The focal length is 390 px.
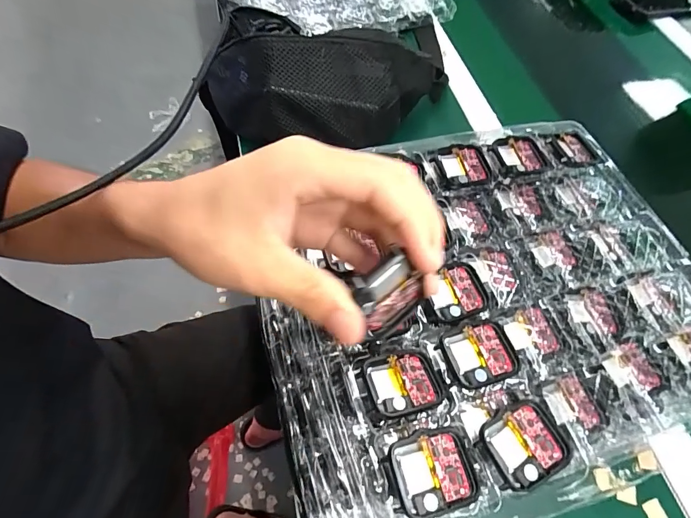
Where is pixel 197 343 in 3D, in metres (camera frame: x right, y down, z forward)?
(-0.204, 0.117, 0.544)

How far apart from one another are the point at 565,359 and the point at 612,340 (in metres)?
0.040

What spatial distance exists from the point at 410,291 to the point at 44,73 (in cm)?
228.4

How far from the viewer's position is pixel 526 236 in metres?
0.304

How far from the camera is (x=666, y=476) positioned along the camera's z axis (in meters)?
0.322

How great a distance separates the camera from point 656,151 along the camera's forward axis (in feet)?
3.313

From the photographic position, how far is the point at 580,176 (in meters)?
0.341

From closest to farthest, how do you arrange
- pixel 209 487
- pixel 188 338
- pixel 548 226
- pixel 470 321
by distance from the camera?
pixel 470 321, pixel 548 226, pixel 188 338, pixel 209 487

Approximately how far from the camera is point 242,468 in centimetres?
93.5

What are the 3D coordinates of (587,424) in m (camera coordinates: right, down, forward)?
(0.149, 0.102, 0.243)

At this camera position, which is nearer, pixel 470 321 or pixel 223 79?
pixel 470 321

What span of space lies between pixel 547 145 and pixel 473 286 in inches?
6.48

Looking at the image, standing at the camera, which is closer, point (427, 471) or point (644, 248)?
point (427, 471)

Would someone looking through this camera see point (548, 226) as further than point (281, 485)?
No

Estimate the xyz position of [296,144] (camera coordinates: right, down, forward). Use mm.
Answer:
(-22, -51, 175)

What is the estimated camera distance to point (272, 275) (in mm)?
175

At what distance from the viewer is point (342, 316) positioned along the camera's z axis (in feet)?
0.553

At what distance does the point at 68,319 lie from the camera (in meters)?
0.397

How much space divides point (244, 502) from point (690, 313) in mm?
933

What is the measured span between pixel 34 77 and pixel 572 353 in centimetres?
232.5

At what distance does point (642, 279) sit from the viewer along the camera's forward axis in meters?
0.300

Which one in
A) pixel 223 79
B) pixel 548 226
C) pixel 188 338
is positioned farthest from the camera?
pixel 188 338

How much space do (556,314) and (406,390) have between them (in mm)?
125
